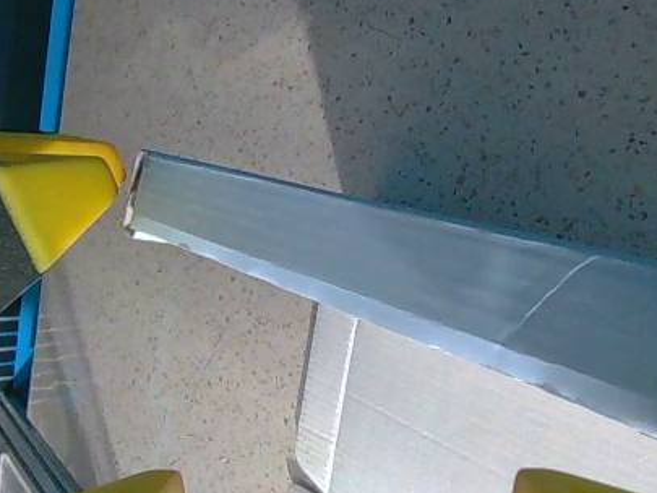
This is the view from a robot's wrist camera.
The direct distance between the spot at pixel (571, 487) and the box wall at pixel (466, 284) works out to 0.056 meters.
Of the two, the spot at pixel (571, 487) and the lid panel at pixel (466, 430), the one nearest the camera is the spot at pixel (571, 487).
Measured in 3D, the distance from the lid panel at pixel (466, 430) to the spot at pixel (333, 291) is 0.155 meters.
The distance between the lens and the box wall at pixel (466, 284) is 0.131 meters.
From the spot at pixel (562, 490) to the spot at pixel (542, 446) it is 0.193 meters.
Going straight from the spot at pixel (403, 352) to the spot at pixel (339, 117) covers 0.130 meters.
